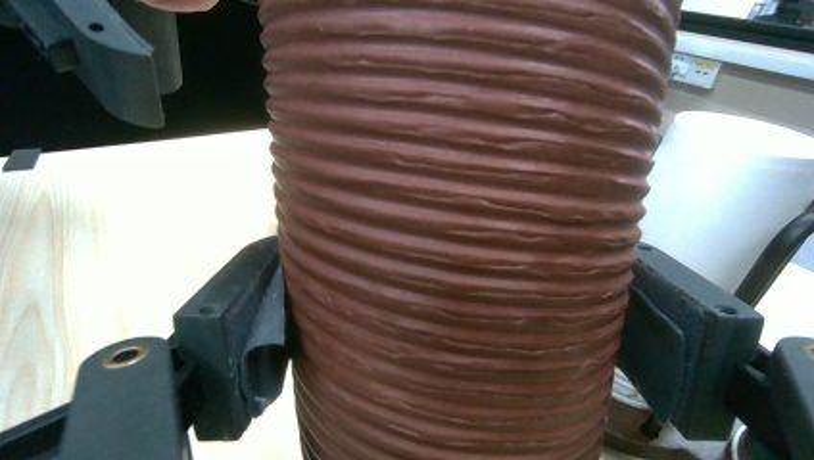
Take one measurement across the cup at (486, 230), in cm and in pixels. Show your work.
True size ~ 5.8 cm
Edges: (279, 230), (638, 230)
Size in pixels = 638 - 279 = 359 px
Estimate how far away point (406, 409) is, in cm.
6.1
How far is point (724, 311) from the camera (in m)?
0.061
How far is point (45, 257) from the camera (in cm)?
27.4
